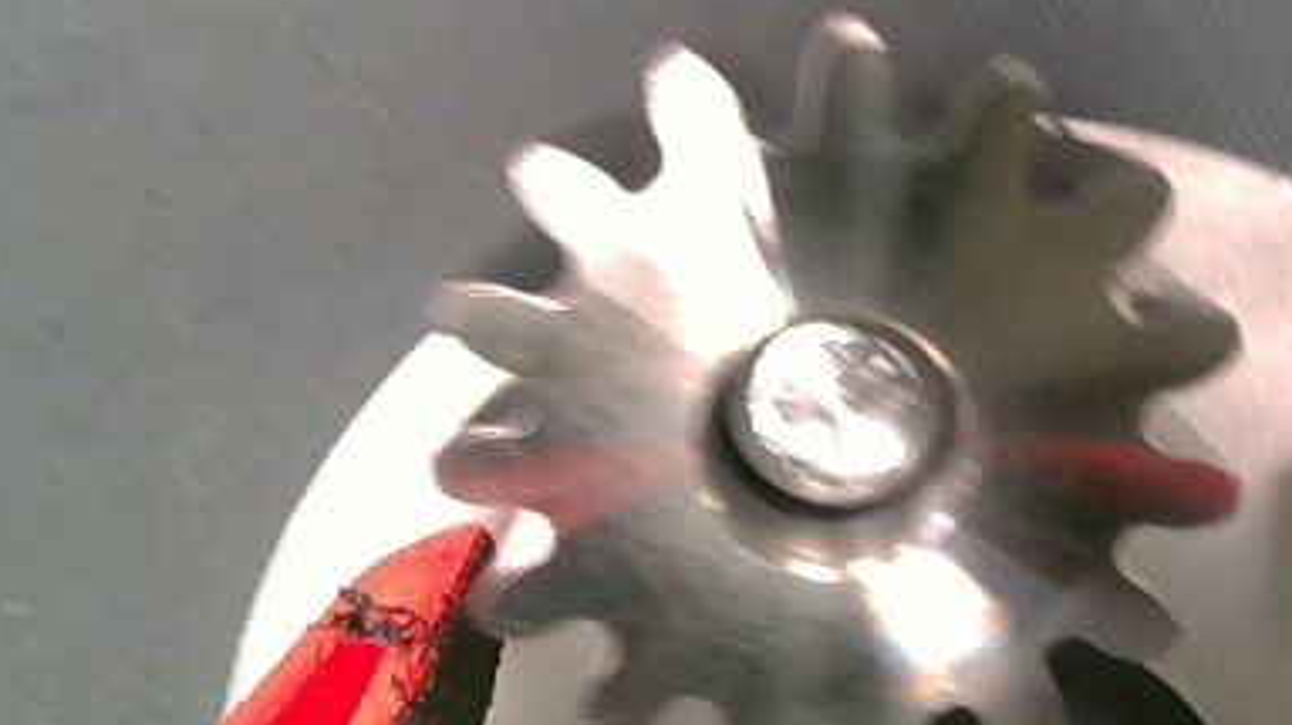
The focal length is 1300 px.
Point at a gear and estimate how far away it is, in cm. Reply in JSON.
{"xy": [818, 413], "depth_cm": 8.1}
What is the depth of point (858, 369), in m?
0.081
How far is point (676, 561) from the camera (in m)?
0.080
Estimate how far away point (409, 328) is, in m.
0.121
